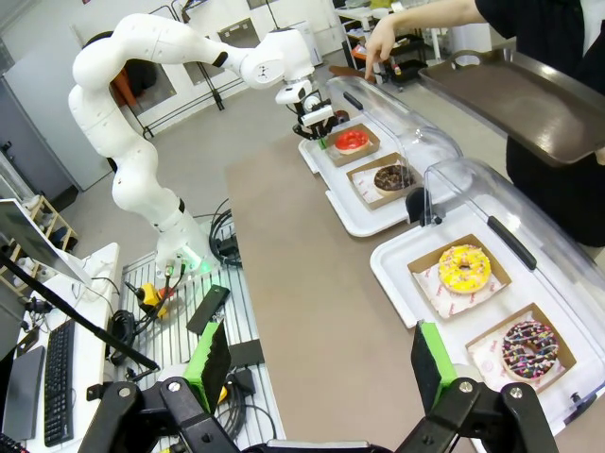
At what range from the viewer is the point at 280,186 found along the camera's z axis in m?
0.931

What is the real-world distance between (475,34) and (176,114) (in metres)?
3.637

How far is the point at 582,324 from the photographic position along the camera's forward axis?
0.414m

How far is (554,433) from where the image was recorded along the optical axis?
0.320 meters

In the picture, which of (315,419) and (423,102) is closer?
(315,419)

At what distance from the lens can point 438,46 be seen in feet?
9.009

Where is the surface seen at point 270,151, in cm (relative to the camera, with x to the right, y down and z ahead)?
(-10.3, -26.8, 108.2)

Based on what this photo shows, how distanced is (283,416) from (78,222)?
3.800 m

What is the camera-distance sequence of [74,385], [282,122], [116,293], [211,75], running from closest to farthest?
[74,385]
[116,293]
[282,122]
[211,75]

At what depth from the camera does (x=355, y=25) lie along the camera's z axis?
312.3cm

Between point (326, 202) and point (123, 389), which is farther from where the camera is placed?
point (326, 202)

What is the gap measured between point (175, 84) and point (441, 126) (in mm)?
3250

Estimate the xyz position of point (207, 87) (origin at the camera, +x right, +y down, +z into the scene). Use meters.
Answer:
(-1.216, -1.878, 3.987)

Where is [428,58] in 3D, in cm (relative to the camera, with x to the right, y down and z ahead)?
(125.9, -176.0, 296.8)

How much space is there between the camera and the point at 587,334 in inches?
15.74

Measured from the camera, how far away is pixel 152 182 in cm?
83.8

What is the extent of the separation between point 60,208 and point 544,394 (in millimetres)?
5108

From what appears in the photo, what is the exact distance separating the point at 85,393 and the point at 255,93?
3.743 metres

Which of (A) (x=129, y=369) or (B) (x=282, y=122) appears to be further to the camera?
(B) (x=282, y=122)

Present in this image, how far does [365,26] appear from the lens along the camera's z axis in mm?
2724

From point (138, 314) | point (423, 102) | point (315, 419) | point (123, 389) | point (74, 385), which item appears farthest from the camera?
point (423, 102)

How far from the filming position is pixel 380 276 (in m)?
0.600

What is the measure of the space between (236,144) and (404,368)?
285.5cm
